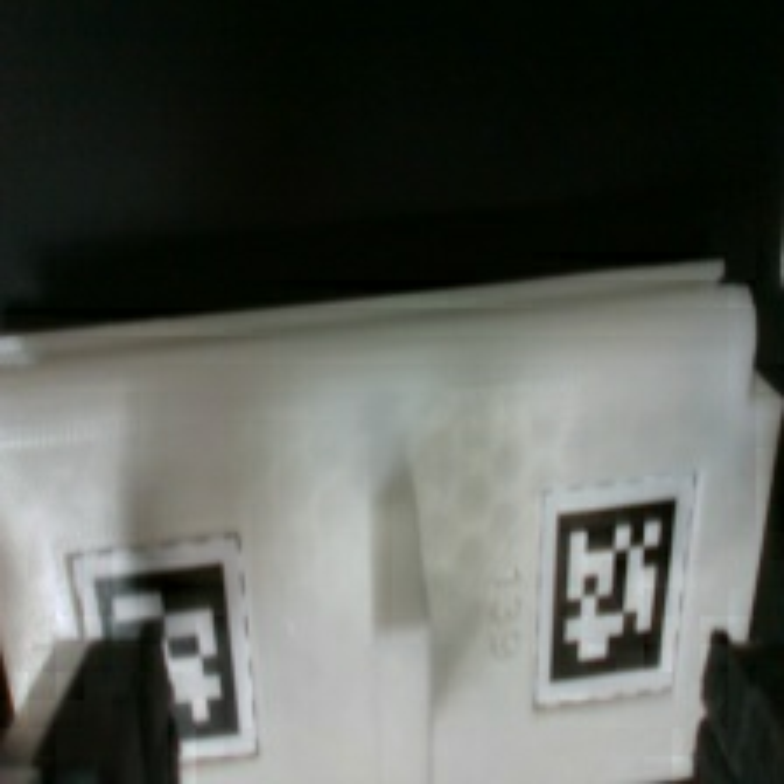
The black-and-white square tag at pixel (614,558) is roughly 0.023 m across.
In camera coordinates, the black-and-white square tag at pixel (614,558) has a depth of 0.091 m.
